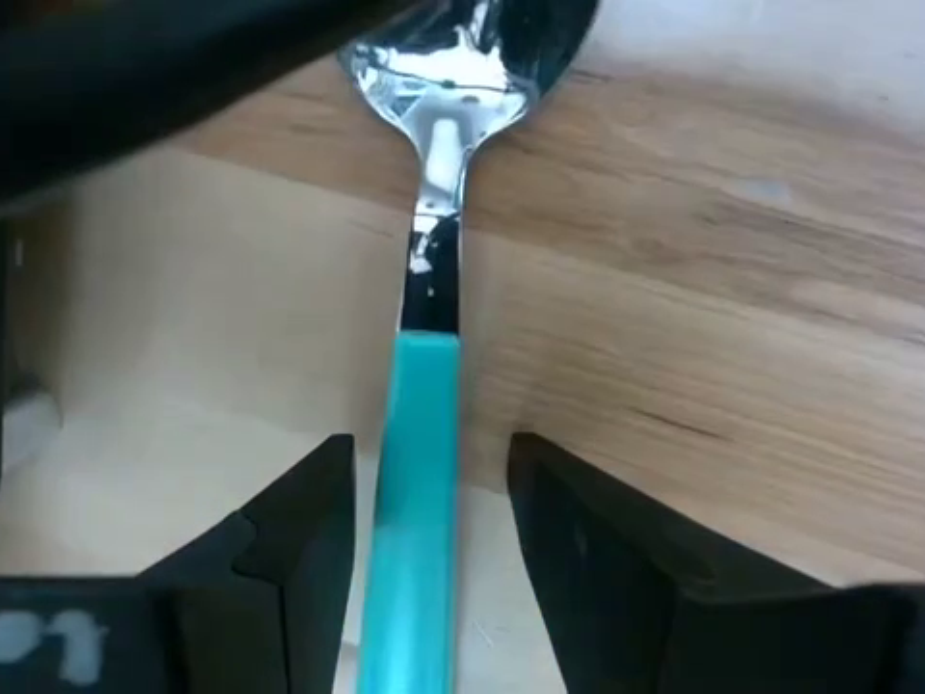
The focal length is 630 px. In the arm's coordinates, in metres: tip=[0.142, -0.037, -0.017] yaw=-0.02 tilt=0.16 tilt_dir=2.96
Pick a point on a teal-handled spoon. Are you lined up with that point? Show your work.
Teal-handled spoon: at (409, 444)
Going straight down, the gripper lands at: (442, 460)
Gap right in the picture ≈ -0.006 m
Gap up in the picture ≈ 0.002 m
Picture right, in the arm's axes = (cos(yaw), sin(yaw)) = (cos(-0.02), sin(-0.02)) = (1.000, -0.020)
Picture up, in the arm's axes = (-sin(yaw), cos(yaw)) = (0.020, 1.000)
Move = gap right × picture right + gap up × picture up = -0.006 × (1.000, -0.020) + 0.002 × (0.020, 1.000) = (-0.006, 0.002) m
Target = tip + move = (0.142, -0.037) + (-0.006, 0.002) = (0.136, -0.035) m
Distance to move = √((-0.006)² + 0.002²) = 0.006 m
Lined up (within 0.02 m)? 0.006 < 0.02, so yes
